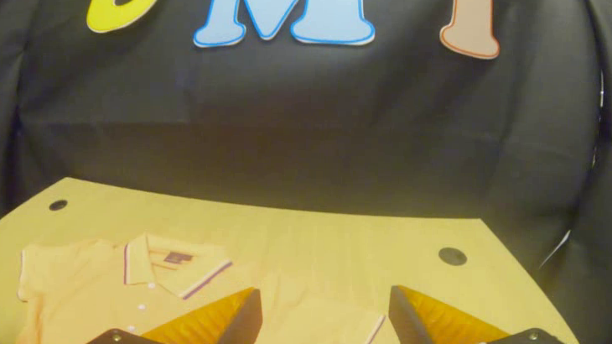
[request] If you stretched a string from the spot at column 470, row 279 straight to the spot at column 252, row 32, how long would it be in centimetres?
[reply] About 60.5 cm
[request] which one is more distant the spot at column 252, row 32 or the spot at column 231, row 203
[reply] The spot at column 231, row 203
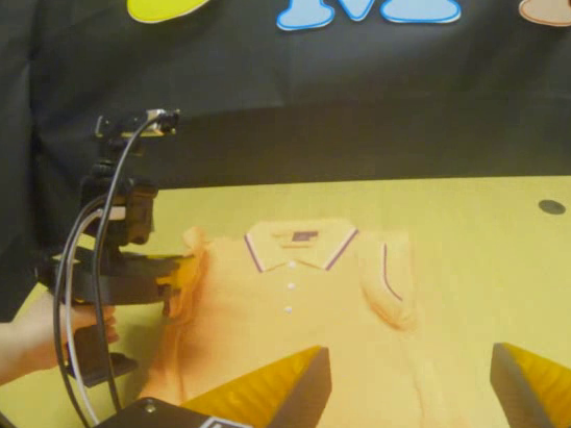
[request] If you stretched a string from the spot at column 334, row 242 straight to the spot at column 462, row 234, how long would it be in centimetres?
[reply] About 19.6 cm
[request] which one is more distant the spot at column 435, row 161 or the spot at column 346, row 406
[reply] The spot at column 435, row 161
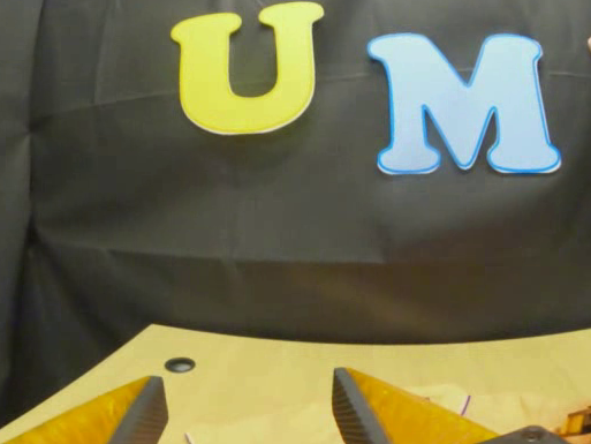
[request] If you stretched a string from the spot at column 183, row 266 straight to the spot at column 398, row 270, how long would it be in centimetres?
[reply] About 43.9 cm
[request] which one is more distant the spot at column 183, row 430 or the spot at column 325, row 386
[reply] The spot at column 325, row 386
